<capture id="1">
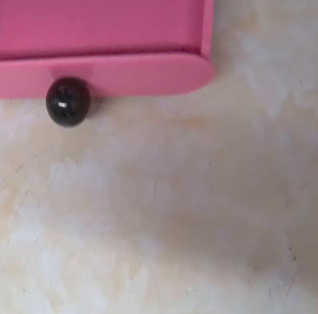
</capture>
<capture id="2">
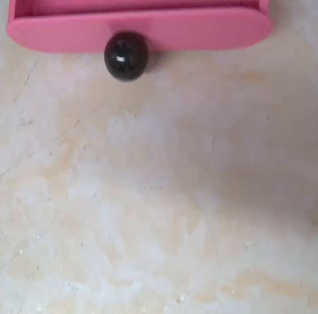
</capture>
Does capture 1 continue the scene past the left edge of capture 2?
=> No
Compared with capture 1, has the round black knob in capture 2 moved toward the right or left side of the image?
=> Right
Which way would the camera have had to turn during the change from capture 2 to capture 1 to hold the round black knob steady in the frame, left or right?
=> Left
